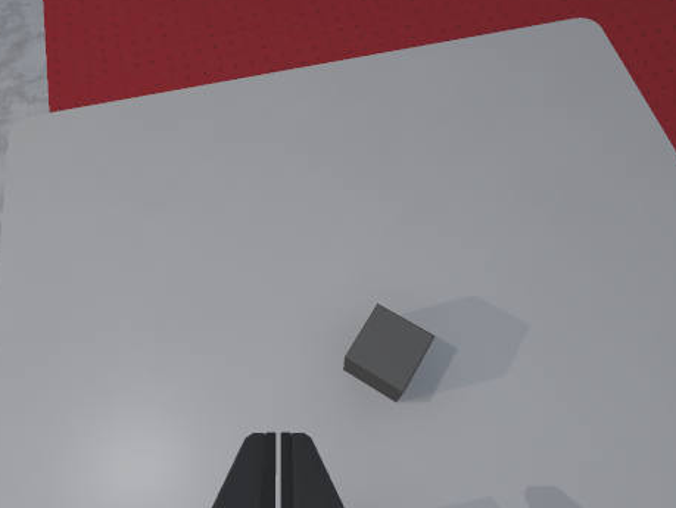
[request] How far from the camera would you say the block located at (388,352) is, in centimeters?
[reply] ~24.7 centimeters
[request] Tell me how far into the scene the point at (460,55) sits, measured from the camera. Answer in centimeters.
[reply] ~37.3 centimeters
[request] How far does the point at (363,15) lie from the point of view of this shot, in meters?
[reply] ~0.390 meters
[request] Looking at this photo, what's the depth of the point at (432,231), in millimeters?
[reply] ~312 millimeters
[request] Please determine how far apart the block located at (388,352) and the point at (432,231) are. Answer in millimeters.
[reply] ~95 millimeters
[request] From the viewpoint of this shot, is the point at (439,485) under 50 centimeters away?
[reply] yep
